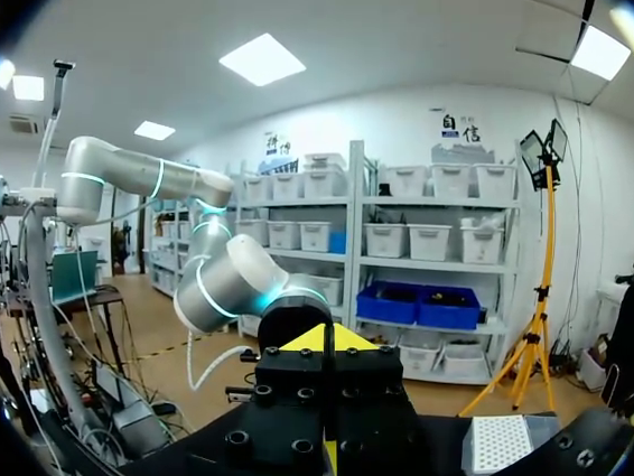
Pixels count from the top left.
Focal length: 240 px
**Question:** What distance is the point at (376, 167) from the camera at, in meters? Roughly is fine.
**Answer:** ~2.02 meters

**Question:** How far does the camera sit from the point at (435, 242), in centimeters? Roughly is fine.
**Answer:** ~137 centimeters

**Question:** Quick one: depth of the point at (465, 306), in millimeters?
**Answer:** ~1314 millimeters

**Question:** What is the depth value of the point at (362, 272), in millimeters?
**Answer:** ~1727 millimeters

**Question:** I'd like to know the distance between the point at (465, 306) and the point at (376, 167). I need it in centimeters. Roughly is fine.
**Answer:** ~138 centimeters

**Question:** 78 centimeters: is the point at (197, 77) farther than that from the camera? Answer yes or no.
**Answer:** Yes

